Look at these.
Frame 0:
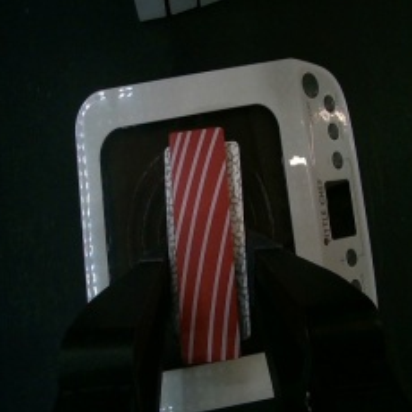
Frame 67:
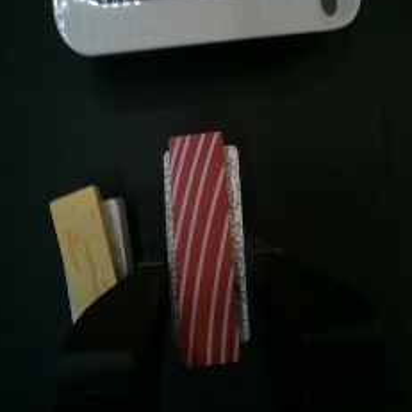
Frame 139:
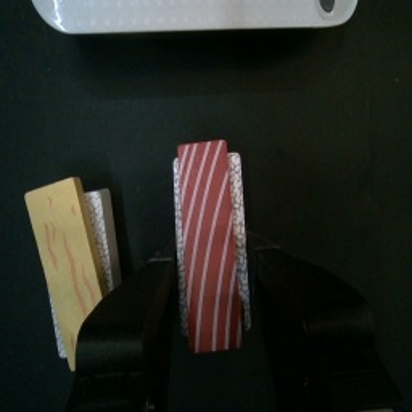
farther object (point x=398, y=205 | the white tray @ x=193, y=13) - Point x=398, y=205
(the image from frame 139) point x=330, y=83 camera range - 15.9 cm
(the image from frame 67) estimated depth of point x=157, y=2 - 14.9 cm
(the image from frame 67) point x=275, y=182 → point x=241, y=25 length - 7.3 cm
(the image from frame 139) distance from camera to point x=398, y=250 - 17.5 cm
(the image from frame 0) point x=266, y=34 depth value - 19.0 cm
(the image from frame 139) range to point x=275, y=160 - 16.1 cm
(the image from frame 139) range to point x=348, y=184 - 16.7 cm
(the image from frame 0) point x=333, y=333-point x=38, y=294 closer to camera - Point x=333, y=333
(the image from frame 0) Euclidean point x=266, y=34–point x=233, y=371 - 16.4 cm
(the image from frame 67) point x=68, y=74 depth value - 16.9 cm
